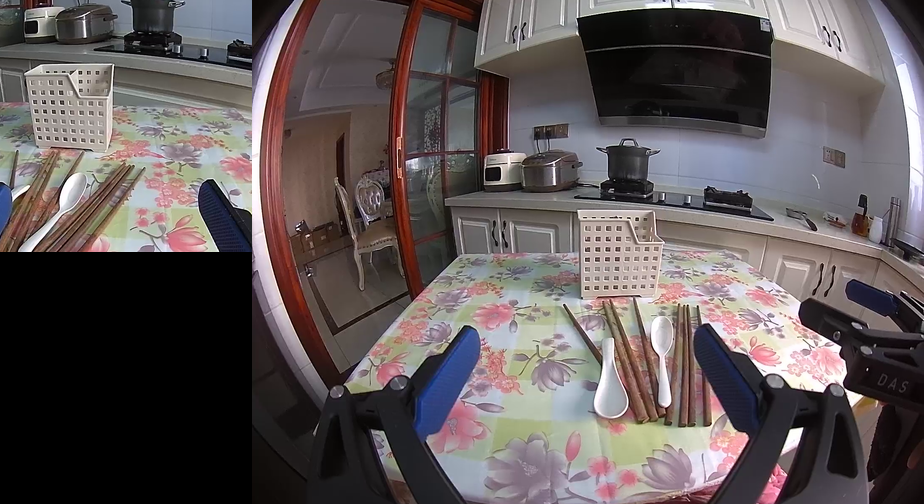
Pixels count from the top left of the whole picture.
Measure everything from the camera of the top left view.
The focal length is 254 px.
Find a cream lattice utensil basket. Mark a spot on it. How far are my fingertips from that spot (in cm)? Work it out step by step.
Where the fingertips would meet: pixel (108, 187), depth ~ 12.9 cm
Cream lattice utensil basket: pixel (72, 109), depth ~ 43.4 cm
Ahead = object depth - fingertip depth = 43.4 - 12.9 = 30.5 cm
Right of the fingertips ~ -5.9 cm
Down from the fingertips ~ -5.1 cm
Straight-line distance = sqrt(ahead**2 + right**2 + down**2) = sqrt(30.5**2 + (-5.9)**2 + (-5.1)**2) = 31.5 cm
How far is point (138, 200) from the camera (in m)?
0.339
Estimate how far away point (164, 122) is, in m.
0.581
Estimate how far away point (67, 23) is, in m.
1.242
